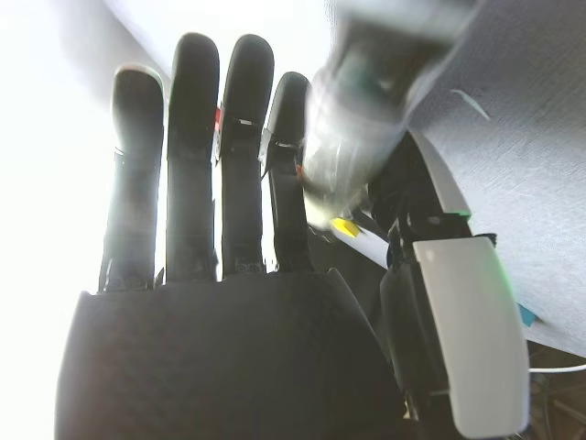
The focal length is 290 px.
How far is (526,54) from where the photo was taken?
0.263 ft

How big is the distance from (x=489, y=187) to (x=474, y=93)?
0.211 ft

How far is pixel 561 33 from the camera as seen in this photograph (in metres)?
0.070

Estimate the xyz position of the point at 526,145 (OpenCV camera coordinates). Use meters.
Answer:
(0.091, -0.036, 0.110)

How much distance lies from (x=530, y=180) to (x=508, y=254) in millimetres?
105

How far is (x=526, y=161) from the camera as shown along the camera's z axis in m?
0.118

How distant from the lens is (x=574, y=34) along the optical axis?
0.068 metres

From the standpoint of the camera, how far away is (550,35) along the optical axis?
2.81 inches

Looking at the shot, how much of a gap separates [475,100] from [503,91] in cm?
1.1

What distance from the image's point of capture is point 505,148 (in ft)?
0.390

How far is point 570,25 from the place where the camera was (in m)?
0.067

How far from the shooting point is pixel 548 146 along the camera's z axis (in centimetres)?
10.3

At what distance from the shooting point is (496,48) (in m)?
0.084

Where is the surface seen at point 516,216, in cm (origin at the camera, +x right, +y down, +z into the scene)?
(12.5, -1.1, 15.9)

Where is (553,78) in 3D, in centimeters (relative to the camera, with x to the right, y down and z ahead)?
(7.7, -4.7, 8.1)
